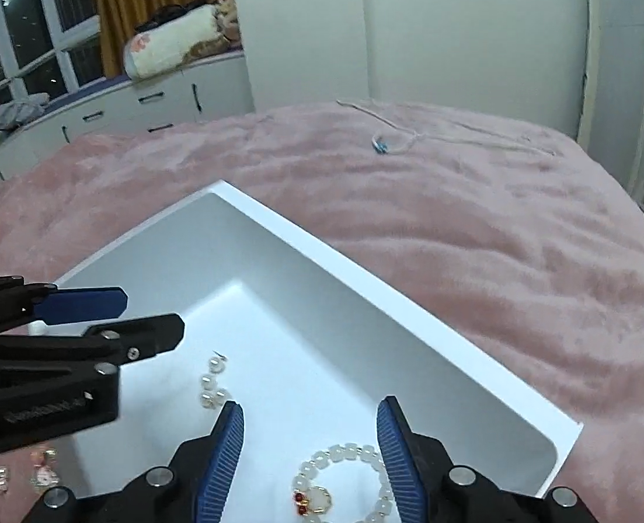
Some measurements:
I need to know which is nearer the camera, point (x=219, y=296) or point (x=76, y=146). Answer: point (x=219, y=296)
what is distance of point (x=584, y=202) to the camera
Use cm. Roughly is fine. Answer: 36 centimetres
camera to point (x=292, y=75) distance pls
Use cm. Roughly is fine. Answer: 106 centimetres
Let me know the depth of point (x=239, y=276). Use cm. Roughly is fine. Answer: 32 centimetres
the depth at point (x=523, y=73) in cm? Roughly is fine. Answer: 101 centimetres
